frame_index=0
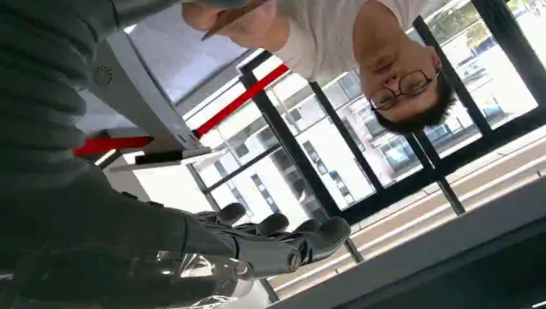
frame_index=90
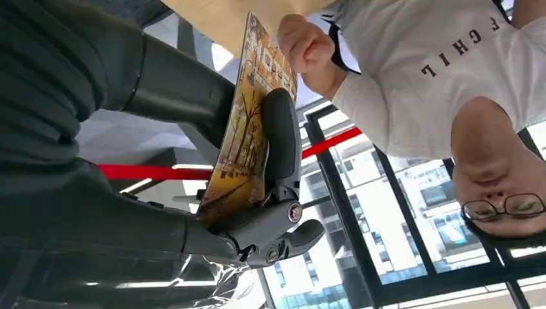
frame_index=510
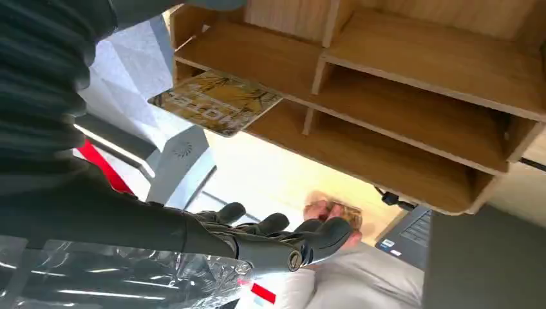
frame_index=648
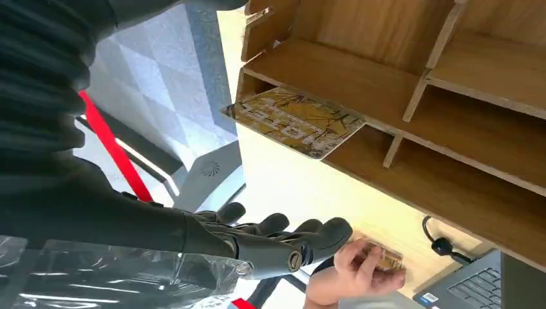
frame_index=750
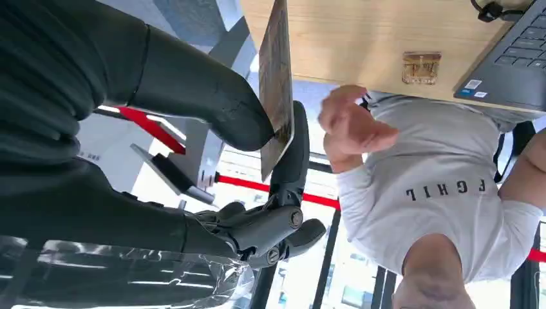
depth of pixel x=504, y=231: 63.8cm
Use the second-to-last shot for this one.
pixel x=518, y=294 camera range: 23.8cm
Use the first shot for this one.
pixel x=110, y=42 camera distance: 119.7cm
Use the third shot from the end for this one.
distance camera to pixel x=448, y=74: 12.8cm
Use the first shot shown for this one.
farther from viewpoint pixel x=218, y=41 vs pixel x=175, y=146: Pixel x=218, y=41
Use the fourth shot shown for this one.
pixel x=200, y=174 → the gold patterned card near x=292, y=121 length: 125.8cm
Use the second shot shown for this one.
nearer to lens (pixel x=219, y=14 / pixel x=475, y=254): Pixel x=219, y=14
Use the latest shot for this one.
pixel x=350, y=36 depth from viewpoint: 45.3cm
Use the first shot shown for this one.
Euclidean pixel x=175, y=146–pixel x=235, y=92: 259.4cm
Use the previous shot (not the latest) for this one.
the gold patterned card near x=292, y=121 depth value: 12.9cm
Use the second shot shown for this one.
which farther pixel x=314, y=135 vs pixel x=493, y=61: Pixel x=314, y=135
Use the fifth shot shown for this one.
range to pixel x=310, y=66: 56.6cm
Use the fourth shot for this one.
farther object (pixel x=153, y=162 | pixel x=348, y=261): Pixel x=153, y=162
